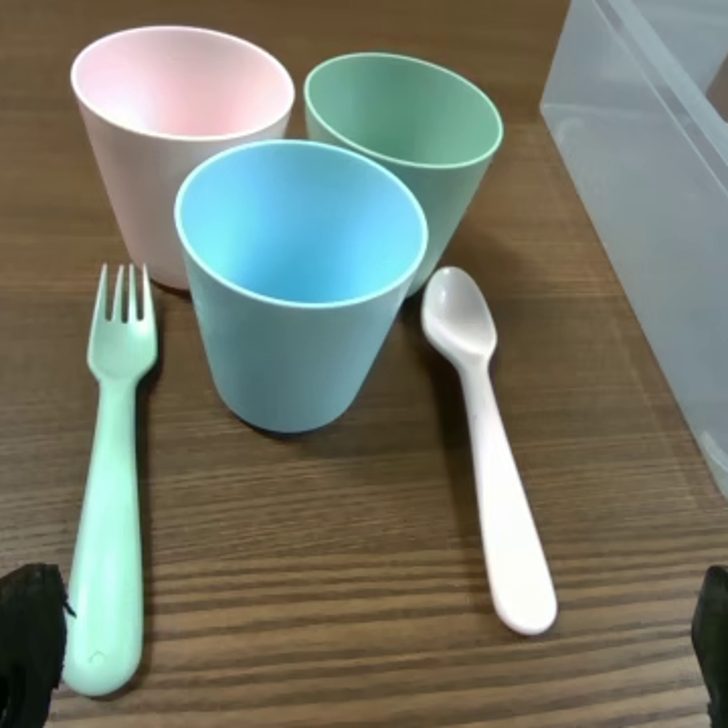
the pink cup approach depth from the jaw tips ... 219 millimetres
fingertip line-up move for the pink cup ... Left: 81 millimetres, up: 54 millimetres
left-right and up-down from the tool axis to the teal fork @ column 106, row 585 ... Left: 83 millimetres, down: 74 millimetres
